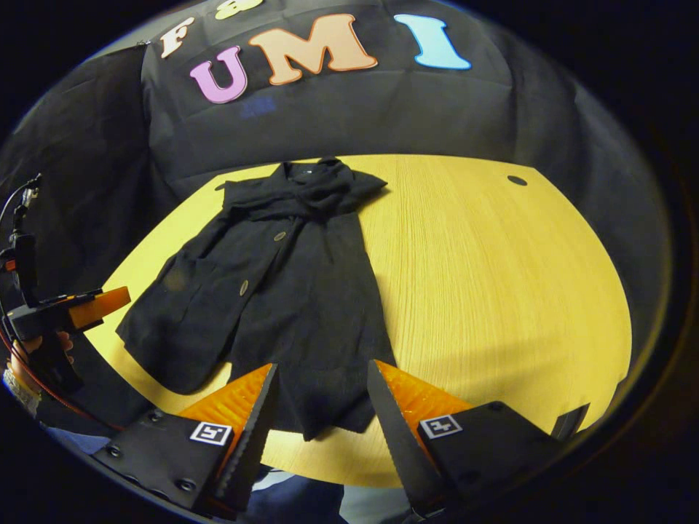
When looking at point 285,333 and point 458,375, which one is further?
point 285,333

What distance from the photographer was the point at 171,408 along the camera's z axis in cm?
15.0

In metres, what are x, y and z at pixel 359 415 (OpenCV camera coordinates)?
(0.013, 0.136, 0.154)

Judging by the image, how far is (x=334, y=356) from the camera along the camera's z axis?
19.3 centimetres

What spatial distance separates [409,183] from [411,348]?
14.80 inches

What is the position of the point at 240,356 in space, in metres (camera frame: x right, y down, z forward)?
(-0.098, 0.098, 0.189)

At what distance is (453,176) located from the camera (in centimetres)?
48.8

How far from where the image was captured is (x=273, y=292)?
0.257m

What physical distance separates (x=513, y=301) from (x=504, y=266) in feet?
0.204

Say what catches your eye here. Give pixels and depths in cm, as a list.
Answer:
- black garment (281, 292): 25.7 cm

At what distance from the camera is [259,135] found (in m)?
0.718

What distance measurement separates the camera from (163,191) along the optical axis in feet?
2.959

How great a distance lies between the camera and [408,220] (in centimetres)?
35.3

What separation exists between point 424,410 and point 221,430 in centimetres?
8.5

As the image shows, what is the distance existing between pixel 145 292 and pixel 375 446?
372 millimetres

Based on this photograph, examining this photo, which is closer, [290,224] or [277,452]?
[277,452]

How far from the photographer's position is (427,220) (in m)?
0.348
